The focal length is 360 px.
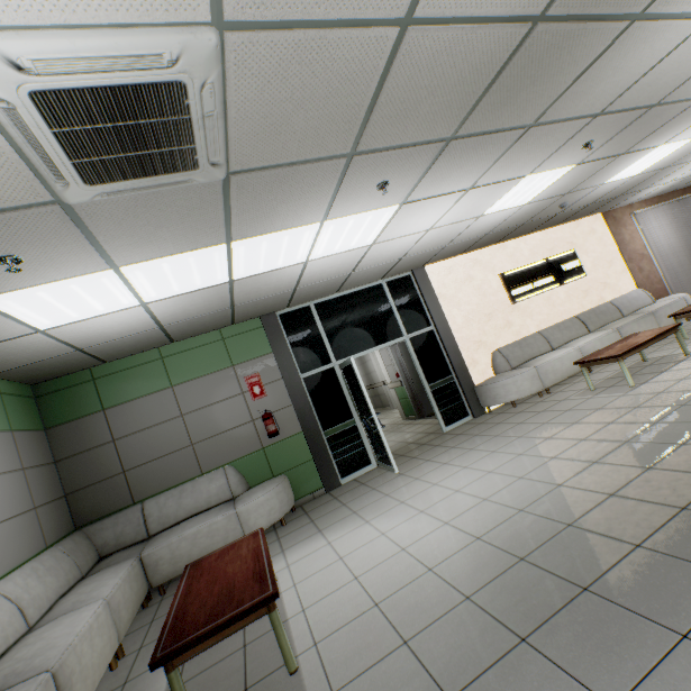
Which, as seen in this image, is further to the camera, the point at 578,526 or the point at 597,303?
the point at 597,303

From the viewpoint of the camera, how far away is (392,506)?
175 inches

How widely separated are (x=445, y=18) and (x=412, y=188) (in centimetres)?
189

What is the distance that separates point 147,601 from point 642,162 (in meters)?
10.1

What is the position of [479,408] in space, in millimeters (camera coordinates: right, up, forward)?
(2710, -1277, 7279)

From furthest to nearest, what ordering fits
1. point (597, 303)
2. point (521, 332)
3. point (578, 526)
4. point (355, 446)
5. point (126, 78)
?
point (597, 303)
point (521, 332)
point (355, 446)
point (578, 526)
point (126, 78)

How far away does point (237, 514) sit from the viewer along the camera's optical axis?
4.92 m

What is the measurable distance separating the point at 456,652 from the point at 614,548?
48.0 inches

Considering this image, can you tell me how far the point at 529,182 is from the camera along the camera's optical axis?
5.11 meters

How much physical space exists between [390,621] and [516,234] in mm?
7940

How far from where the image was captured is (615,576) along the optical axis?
2091 millimetres

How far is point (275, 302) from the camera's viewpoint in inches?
237

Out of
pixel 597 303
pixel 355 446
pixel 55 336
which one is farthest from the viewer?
pixel 597 303

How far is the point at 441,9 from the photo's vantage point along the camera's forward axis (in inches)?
76.1

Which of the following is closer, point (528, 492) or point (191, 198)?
point (191, 198)

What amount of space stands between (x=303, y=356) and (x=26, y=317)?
3.95 metres

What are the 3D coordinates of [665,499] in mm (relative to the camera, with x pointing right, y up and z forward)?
(2308, -1110, 2583)

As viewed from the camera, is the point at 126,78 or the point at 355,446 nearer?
the point at 126,78

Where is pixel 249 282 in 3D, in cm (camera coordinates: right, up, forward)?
(-124, 82, 469)

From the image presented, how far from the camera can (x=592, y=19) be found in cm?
247

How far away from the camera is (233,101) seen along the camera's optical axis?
78.3 inches

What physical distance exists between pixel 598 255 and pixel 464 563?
9397 mm

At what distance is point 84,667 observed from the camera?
8.88 ft
